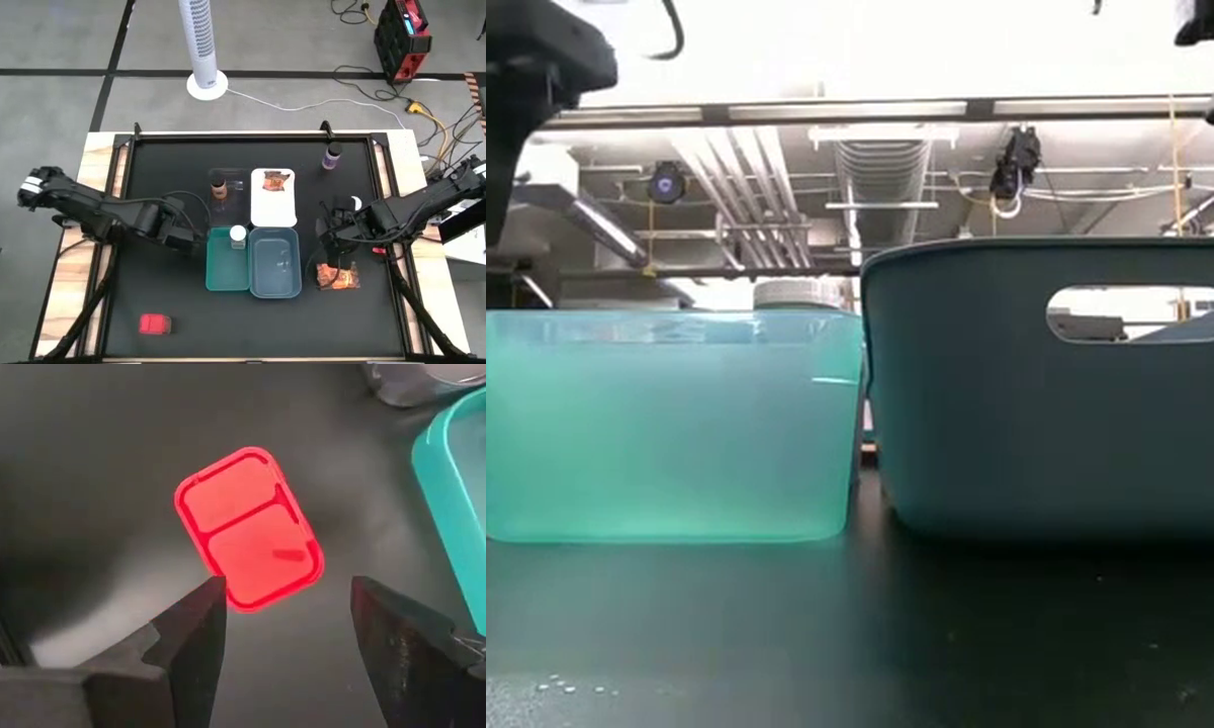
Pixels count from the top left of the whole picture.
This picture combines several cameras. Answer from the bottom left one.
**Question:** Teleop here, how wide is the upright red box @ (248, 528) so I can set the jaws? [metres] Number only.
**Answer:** 0.047

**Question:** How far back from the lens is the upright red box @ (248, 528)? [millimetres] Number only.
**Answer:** 159

